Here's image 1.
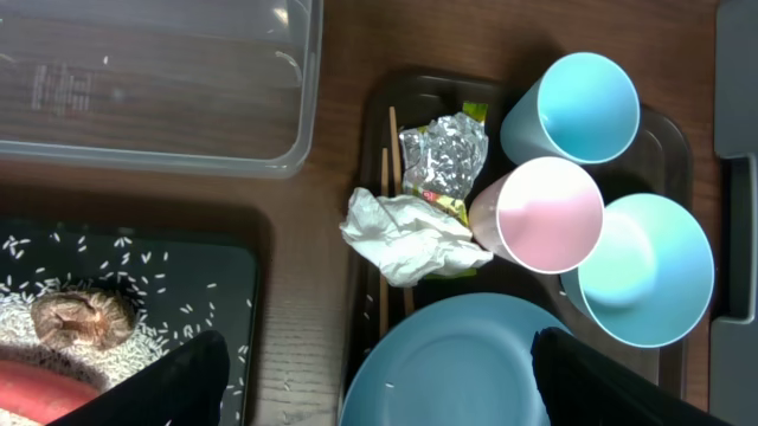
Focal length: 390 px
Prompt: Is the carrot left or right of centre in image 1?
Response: left

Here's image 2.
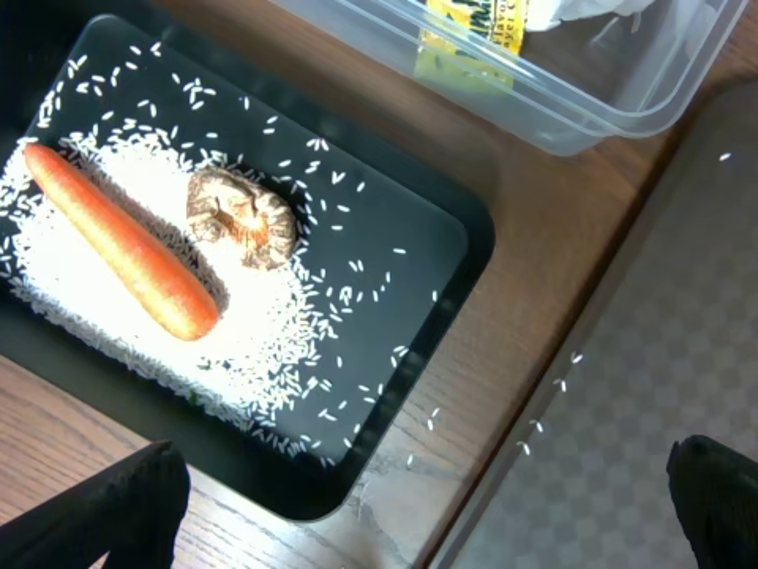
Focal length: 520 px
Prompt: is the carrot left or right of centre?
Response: left

